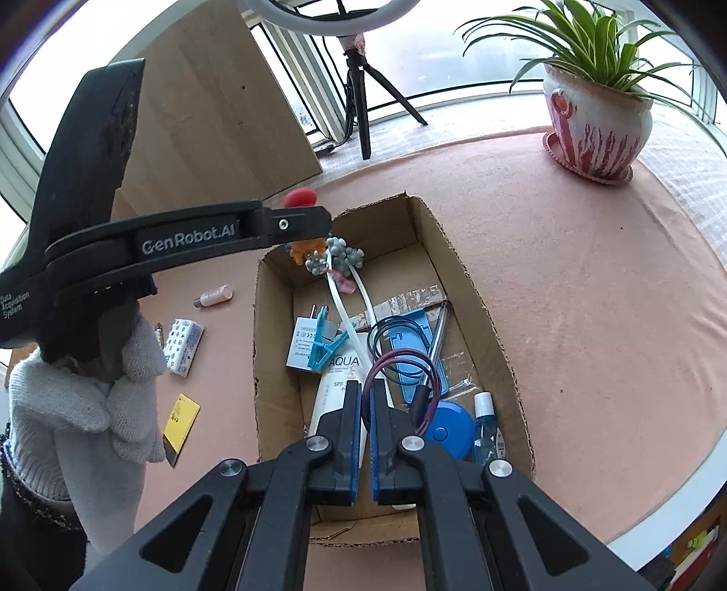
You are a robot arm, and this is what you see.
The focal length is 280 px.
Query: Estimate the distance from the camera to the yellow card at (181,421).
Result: 28.8 cm from the camera.
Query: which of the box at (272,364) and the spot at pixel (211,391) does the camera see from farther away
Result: the spot at pixel (211,391)
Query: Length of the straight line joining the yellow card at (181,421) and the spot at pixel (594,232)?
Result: I'd say 54.7 cm.
